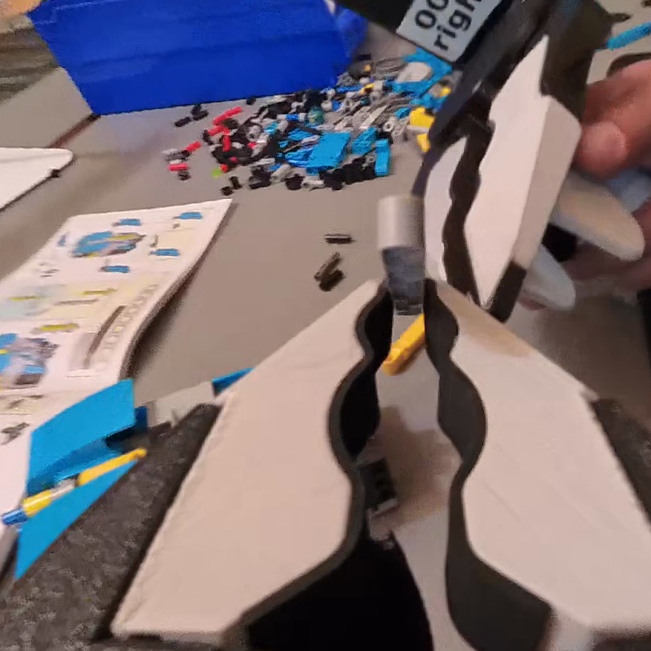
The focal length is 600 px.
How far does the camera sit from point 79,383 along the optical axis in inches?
12.72

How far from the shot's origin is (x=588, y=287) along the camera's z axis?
24.2cm

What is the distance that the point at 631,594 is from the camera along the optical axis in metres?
0.061

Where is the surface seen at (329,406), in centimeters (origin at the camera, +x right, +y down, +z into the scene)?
(0.1, 1.3, 9.4)

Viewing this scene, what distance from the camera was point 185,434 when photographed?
0.092m

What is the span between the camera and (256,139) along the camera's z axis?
51.7cm

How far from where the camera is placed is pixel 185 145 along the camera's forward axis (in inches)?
21.92

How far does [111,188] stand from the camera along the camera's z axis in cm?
51.8

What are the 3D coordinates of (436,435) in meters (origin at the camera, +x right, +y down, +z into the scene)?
(0.048, 0.047, 0.245)

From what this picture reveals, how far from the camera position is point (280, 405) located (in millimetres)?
96

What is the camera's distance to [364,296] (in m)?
0.124
